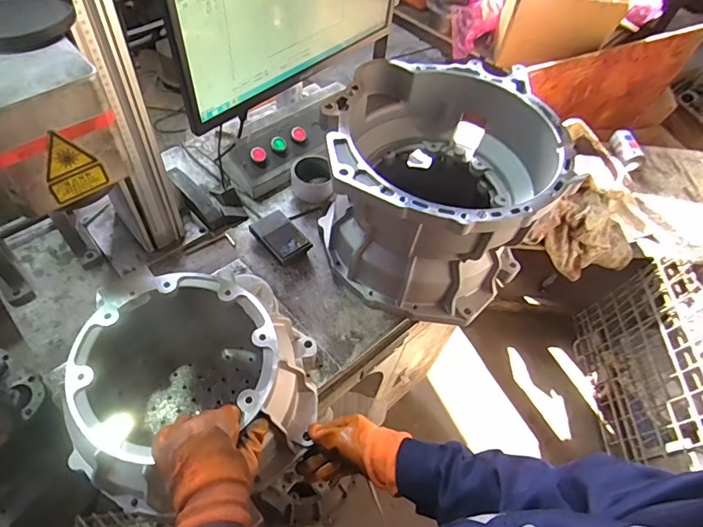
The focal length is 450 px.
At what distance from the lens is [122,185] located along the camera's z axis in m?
0.640

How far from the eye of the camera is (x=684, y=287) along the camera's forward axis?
125.3 cm

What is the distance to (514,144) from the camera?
2.469 ft

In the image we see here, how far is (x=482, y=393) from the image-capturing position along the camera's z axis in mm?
1646

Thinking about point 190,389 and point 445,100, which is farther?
point 445,100

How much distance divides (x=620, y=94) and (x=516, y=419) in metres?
1.455

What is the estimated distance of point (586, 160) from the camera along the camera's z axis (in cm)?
136.3

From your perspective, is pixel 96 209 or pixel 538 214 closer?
pixel 538 214

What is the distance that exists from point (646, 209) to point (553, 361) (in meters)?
0.609

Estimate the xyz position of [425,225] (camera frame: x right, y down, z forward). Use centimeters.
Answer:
(8.8, -4.5, 56.2)

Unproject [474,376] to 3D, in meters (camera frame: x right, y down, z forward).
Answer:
(0.446, 0.418, 1.661)

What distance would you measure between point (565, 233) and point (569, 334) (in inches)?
22.31

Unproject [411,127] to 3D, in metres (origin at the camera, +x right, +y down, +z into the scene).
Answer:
(0.099, -0.227, 0.788)

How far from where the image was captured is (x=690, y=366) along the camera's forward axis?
1174 millimetres

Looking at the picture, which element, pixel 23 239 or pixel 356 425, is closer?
pixel 356 425

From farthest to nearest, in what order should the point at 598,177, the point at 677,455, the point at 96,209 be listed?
the point at 598,177 → the point at 677,455 → the point at 96,209

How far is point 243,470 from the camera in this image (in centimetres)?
42.5

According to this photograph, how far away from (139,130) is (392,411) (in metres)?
1.229

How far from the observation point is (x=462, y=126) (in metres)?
0.813

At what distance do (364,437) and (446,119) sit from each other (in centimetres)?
53.3

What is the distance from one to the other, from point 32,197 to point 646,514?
1.598 feet

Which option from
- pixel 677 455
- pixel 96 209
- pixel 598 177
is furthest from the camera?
pixel 598 177

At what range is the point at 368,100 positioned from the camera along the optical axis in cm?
70.5
